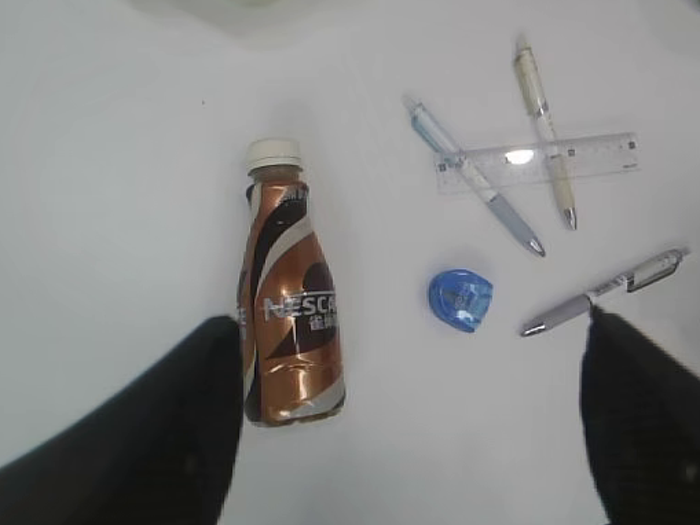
Q1. Seen from the wrist camera, should the robot steer its gripper right or left to retreat from the Nescafe coffee bottle located at x=288, y=325?
A1. Right

Q2. Starting a slow upward pan at the bottom of the picture, which would a viewer see before the other: the Nescafe coffee bottle located at x=288, y=325 or the white cap located at x=267, y=151?
A2. The Nescafe coffee bottle

